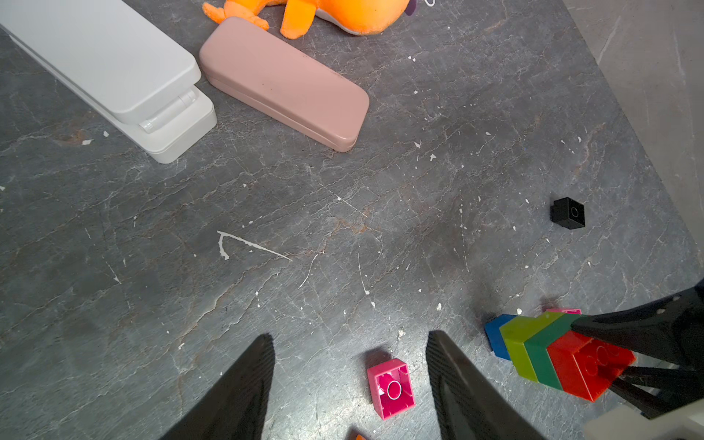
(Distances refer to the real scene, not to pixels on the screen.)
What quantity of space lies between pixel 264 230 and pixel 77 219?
136 millimetres

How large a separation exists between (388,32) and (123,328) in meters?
0.416

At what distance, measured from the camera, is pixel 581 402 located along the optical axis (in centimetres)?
28.6

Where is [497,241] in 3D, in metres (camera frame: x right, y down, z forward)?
(0.183, 0.036, 0.308)

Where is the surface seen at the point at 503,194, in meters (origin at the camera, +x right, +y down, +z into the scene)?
(0.205, -0.020, 0.332)

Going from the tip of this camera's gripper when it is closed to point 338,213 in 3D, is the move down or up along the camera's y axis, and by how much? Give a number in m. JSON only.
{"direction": "up", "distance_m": 0.048}

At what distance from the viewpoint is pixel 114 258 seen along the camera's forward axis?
0.189 meters

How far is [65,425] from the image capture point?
16.0cm

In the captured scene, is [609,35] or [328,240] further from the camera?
[609,35]

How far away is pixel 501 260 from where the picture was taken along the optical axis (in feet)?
0.993

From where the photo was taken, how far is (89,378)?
169 mm

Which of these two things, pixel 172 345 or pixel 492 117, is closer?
pixel 172 345

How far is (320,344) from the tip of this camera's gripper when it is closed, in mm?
139

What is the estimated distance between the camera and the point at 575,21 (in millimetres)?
547

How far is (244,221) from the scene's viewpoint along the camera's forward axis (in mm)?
224

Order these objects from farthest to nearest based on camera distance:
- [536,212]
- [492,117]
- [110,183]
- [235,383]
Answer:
[492,117] → [536,212] → [110,183] → [235,383]

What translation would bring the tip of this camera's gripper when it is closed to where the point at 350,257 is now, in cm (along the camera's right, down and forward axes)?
(0.0, -0.7, 15.0)

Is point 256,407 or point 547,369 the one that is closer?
point 256,407

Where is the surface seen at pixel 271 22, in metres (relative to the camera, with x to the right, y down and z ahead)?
(-0.091, -0.203, 0.285)

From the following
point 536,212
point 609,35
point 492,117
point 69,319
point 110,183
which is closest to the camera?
point 69,319

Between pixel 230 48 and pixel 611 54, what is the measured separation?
75.3 centimetres

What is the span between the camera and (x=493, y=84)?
0.386 metres

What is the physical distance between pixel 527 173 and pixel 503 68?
17.5 cm

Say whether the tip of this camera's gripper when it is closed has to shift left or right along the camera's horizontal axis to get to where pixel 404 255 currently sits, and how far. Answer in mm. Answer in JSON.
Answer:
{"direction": "right", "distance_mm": 57}

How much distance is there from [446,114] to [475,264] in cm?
18.9

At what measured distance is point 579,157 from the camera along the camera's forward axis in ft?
1.341

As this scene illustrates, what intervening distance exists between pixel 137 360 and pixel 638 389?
34.7cm
